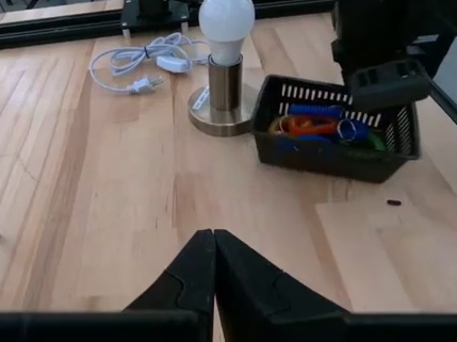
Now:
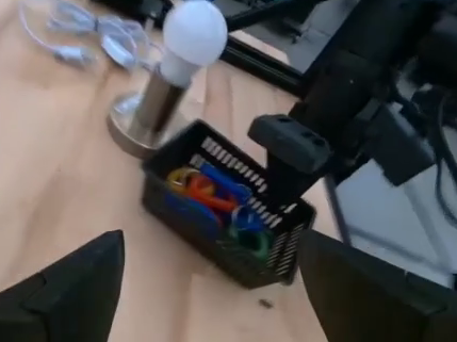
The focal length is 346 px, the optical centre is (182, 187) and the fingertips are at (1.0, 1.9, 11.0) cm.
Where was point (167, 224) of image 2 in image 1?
[288, 167]
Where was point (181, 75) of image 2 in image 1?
[231, 54]
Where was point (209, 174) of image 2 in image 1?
[300, 112]
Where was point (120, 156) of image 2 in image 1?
[215, 141]
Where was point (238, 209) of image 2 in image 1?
[339, 125]
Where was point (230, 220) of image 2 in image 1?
[338, 136]
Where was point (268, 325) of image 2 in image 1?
[404, 218]
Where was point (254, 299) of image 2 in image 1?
[381, 203]
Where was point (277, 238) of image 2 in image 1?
[386, 131]
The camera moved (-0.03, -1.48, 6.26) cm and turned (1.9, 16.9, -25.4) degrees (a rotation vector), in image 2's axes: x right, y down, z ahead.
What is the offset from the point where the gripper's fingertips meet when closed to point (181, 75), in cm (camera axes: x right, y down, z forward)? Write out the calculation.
Match in image 1: (231, 54)
Lens distortion: small
Corrected for the turn = (231, 54) rotated by (-1.9, -16.9, 25.4) degrees = (180, 80)
Parallax in y = 80 - 75 = 5 px, too small to triangulate
Estimated depth ≈ 32.9 cm
Right of the camera = (x - centre x) × depth / focal length = (181 - 182) × 32.9 / 346 = -0.1 cm
Down from the camera = (y - centre y) × depth / focal length = (75 - 187) × 32.9 / 346 = -10.6 cm
From the fingertips = (right, down, depth) - fingertips = (-0.1, -10.6, 32.9) - (1.0, 1.9, 11.0) = (-1.1, -12.5, 21.9) cm
Between the fingers? no
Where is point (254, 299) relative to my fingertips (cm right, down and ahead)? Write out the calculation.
Match in image 1: (381, 203)
Lens distortion: small
Corrected for the turn = (381, 203) rotated by (-1.9, -16.9, 25.4) degrees = (241, 267)
Parallax in y = 267 - 299 = -32 px
Pixels from centre = 267 - 187 = 80 px
Depth = (focal length × move down - pixels from centre × move ahead) / parallax = (346 × (-1.48) - 80 × 6.26) / (-32) = (-512.08 - 500.8) / (-32) = -1012.88 / (-32) = 31.7 cm
Right of the camera = (x - centre x) × depth / focal length = (254 - 182) × 31.7 / 346 = 6.6 cm
Down from the camera = (y - centre y) × depth / focal length = (299 - 187) × 31.7 / 346 = 10.3 cm
From the fingertips = (right, down, depth) - fingertips = (6.6, 10.3, 31.7) - (1.0, 1.9, 11.0) = (5.6, 8.4, 20.7) cm
Between the fingers? no
